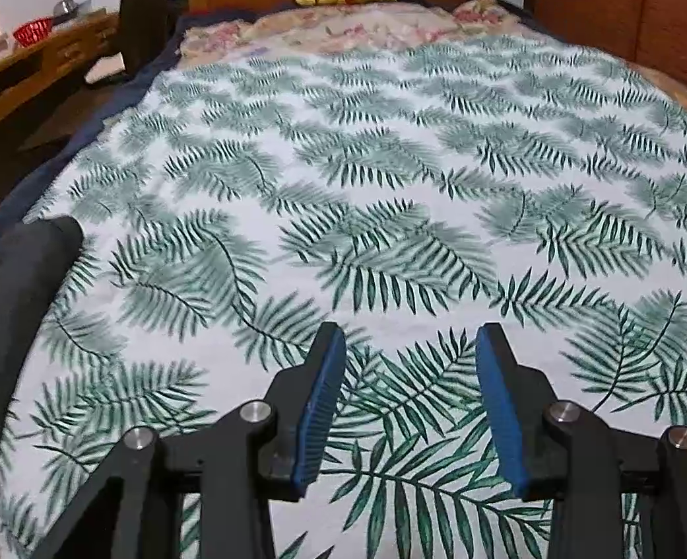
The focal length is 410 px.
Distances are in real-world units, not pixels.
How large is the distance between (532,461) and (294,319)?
26.5cm

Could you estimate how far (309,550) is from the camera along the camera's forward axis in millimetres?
176

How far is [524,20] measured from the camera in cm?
124.1

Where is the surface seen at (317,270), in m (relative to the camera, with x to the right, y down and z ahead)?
(-0.024, -0.008, 0.361)

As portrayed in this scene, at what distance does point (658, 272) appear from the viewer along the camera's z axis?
305 mm

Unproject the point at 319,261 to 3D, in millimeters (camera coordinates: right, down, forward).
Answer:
(-22, -16, 373)

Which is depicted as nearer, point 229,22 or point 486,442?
point 486,442

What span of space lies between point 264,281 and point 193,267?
0.080 meters

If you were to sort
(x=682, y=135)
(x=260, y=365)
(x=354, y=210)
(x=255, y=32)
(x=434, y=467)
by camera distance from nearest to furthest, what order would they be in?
(x=434, y=467), (x=260, y=365), (x=354, y=210), (x=682, y=135), (x=255, y=32)

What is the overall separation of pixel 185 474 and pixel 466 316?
262 mm

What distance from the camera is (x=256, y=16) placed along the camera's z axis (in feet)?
4.594

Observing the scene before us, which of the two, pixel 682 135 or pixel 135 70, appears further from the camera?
pixel 135 70

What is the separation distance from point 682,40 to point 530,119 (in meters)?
0.659

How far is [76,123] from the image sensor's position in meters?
1.045

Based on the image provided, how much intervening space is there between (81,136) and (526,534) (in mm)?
980

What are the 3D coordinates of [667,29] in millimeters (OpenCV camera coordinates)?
(856, -663, 669)

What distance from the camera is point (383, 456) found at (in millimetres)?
222

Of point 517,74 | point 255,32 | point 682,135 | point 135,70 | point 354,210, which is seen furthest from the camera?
point 255,32

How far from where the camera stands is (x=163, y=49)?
4.179 ft

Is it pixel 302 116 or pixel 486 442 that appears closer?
pixel 486 442

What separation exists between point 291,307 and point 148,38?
138.1cm

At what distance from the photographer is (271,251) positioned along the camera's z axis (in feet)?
1.259

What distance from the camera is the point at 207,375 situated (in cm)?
28.4
